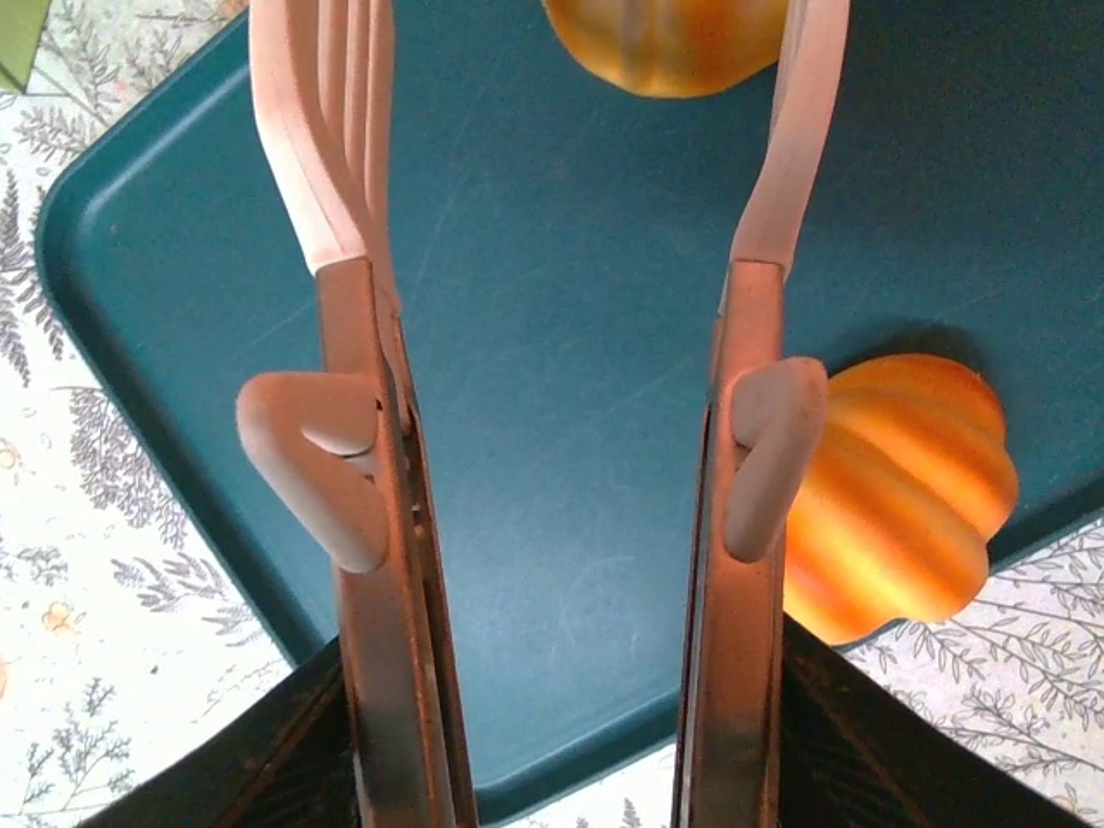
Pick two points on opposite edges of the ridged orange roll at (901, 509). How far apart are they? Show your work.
Real size ≈ 8.0 cm
Edges: (864, 635), (946, 359)
Size in pixels = √((946 - 864)² + (635 - 359)²) = 288 px
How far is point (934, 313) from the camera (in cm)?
20.1
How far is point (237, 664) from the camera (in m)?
0.253
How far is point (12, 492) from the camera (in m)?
0.256
